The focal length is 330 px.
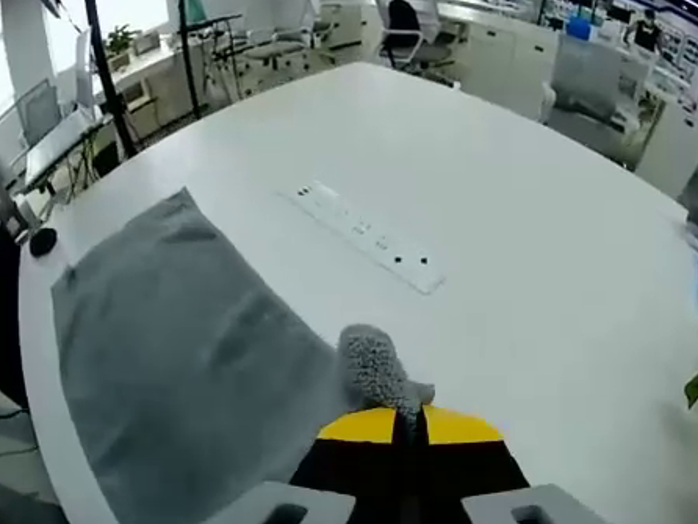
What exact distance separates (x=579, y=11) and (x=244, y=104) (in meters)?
5.531

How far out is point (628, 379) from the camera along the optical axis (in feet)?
0.902

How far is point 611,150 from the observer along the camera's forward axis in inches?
59.23

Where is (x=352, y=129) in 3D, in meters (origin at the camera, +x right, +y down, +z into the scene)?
(0.002, -0.280, 0.659)

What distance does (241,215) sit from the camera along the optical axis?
1.634 feet

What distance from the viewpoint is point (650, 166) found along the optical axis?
151.4cm

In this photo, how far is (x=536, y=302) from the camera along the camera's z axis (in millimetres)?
363

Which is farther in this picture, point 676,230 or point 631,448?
point 676,230

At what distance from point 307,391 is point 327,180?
0.347 m

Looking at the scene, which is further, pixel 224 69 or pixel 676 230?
pixel 224 69

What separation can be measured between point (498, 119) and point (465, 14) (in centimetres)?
257.6

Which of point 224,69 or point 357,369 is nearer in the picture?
point 357,369

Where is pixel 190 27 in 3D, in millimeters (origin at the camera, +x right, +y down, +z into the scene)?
(-968, -1299, 1361)

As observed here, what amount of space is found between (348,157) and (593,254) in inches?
17.91

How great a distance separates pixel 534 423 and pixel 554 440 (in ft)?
0.103

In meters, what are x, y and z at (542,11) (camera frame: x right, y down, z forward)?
(2.840, -4.023, 3.404)

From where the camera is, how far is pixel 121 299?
0.401 m

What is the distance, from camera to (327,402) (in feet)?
1.011

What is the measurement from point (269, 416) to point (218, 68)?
3428 mm

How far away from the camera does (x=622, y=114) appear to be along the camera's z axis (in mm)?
1377

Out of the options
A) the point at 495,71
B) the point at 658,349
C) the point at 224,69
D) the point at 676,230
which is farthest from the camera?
the point at 224,69

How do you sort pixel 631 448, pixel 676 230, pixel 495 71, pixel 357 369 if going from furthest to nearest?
pixel 495 71, pixel 676 230, pixel 631 448, pixel 357 369

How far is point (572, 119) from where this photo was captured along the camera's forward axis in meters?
1.583
